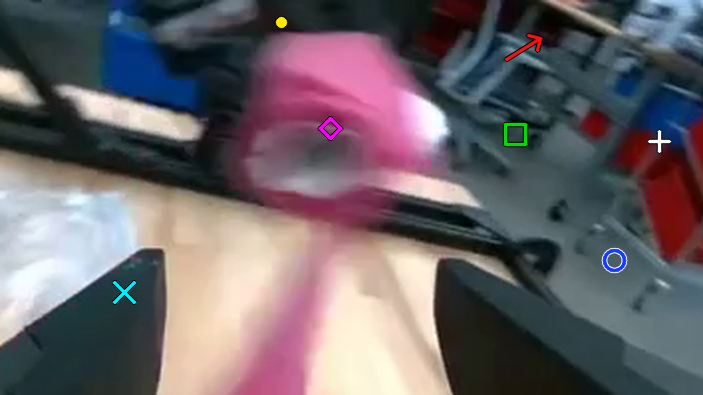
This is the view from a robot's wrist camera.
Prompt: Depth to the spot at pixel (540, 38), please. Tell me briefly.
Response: The depth is 4.01 metres.

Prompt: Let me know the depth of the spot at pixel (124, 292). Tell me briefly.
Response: 0.08 metres or so.

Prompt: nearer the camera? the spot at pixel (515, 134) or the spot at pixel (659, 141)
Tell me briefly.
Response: Closer: the spot at pixel (659, 141)

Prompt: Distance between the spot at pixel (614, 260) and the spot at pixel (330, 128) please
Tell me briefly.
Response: Roughly 3.43 metres.

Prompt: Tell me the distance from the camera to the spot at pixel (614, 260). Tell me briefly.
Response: Maybe 3.36 metres.

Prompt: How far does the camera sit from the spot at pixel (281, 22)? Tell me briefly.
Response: Roughly 0.29 metres from the viewpoint.

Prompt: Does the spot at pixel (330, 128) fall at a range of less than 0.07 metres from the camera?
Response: No.

